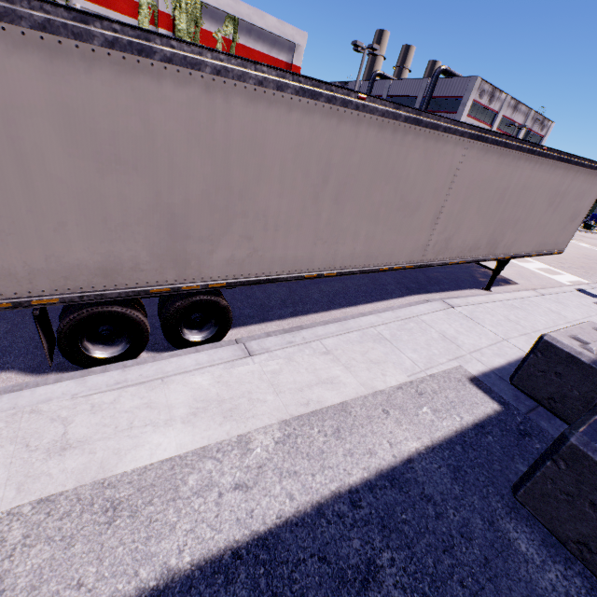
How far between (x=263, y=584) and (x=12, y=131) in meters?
4.27

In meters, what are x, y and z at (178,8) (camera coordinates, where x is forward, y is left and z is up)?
(21.52, 8.64, 20.88)

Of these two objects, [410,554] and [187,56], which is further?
[187,56]

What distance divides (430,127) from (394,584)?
586cm

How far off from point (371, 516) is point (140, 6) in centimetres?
3092

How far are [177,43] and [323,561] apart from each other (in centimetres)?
481

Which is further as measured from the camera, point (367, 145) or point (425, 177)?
point (425, 177)

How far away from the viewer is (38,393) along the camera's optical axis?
350 centimetres

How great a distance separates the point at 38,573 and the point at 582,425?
14.1 ft

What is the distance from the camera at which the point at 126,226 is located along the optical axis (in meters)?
3.53

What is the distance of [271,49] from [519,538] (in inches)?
1312

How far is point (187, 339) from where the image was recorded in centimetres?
478

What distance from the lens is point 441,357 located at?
5.26m

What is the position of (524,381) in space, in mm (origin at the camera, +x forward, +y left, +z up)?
(4531, -3434, -1253)

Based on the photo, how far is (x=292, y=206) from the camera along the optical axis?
446cm

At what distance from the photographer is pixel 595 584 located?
2.56 meters

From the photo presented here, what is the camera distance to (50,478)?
8.05 feet

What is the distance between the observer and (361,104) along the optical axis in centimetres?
416

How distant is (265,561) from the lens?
7.24 ft

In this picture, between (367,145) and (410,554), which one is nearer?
(410,554)

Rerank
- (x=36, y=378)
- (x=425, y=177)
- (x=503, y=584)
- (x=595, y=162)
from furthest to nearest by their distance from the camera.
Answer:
(x=595, y=162) → (x=425, y=177) → (x=36, y=378) → (x=503, y=584)

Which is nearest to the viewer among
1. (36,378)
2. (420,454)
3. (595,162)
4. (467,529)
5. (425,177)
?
(467,529)

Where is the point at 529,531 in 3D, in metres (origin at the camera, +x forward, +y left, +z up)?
(2.85, -2.20, -2.22)
